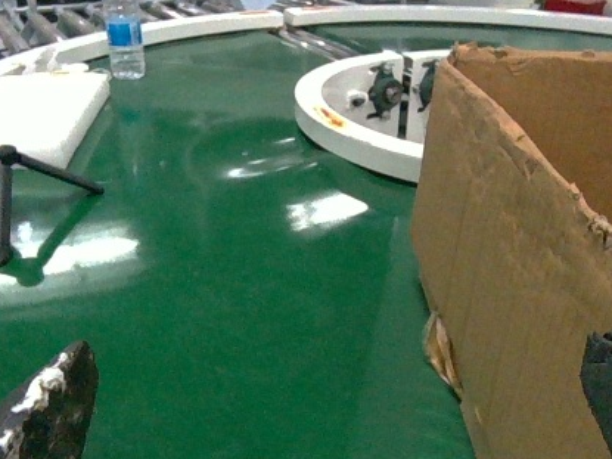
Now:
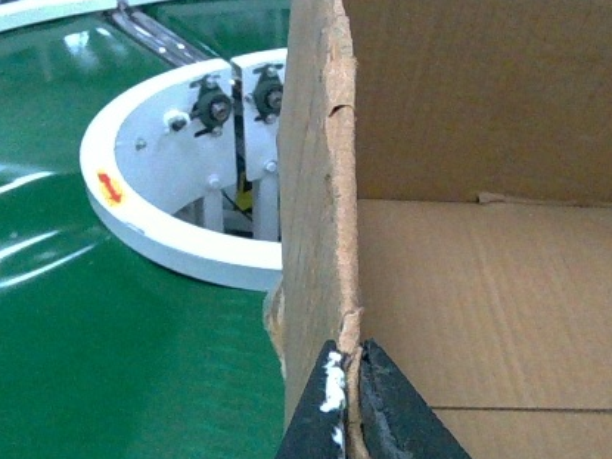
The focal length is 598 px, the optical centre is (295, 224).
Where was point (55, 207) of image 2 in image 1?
[273, 139]
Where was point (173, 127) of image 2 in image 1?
[353, 103]
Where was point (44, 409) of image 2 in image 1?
[311, 248]
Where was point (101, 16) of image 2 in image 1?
[269, 32]
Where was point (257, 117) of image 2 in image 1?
[420, 108]
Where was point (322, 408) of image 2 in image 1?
on the gripper
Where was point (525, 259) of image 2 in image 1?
out of view
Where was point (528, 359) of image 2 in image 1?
out of view
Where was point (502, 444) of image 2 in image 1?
out of view
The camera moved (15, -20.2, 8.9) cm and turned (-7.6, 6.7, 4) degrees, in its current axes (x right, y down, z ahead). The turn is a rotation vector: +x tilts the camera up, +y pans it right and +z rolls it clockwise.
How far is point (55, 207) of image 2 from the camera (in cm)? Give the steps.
In image 1: (273, 139)
Lens distortion: small
Without the rotation = (273, 139) rotated by (7.6, -6.7, -4) degrees = (192, 59)
Shift in y = 59 - 207 = -148 px
Pixels from centre = 59 - 224 = -165 px
Depth = (focal length * move down - pixels from centre * move ahead) / shift = (598 * (-20.2) - (-165) * 8.9) / (-148) = (-12079.6 - (-1468.5)) / (-148) = -10611.1 / (-148) = 71.7 cm
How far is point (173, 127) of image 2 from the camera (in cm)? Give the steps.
In image 1: (353, 103)
Lens distortion: small
Without the rotation = (353, 103) rotated by (7.6, -6.7, -4) degrees = (272, 17)
Shift in y = 17 - 127 = -110 px
Pixels from centre = 17 - 224 = -207 px
Depth = (focal length * move down - pixels from centre * move ahead) / shift = (598 * (-20.2) - (-207) * 8.9) / (-110) = (-12079.6 - (-1842.3)) / (-110) = -10237.3 / (-110) = 93.1 cm
